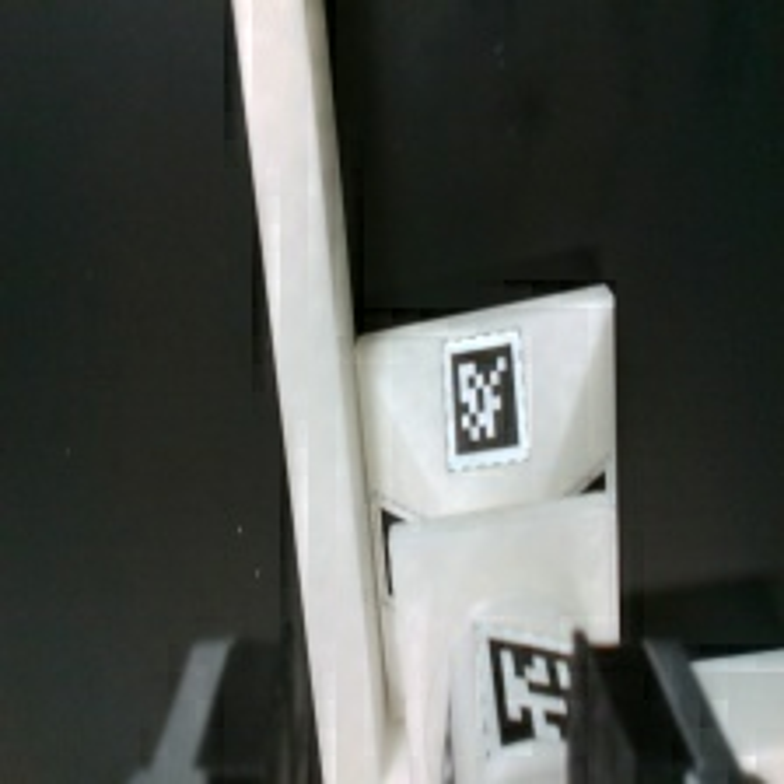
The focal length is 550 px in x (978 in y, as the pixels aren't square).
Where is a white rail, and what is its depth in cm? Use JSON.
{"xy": [309, 351], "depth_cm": 17.4}
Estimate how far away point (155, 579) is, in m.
0.226
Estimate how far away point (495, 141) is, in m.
0.188
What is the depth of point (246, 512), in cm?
21.8
